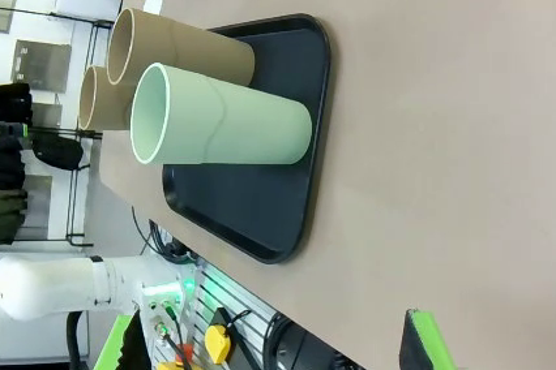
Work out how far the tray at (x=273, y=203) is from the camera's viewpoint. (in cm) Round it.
51 centimetres.
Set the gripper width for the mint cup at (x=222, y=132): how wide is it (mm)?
73 millimetres wide.
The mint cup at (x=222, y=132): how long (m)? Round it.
Around 0.17 metres, longest side.
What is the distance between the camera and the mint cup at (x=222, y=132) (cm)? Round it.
Depth: 40 centimetres.
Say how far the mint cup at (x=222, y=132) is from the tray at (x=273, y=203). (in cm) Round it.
Around 14 centimetres.
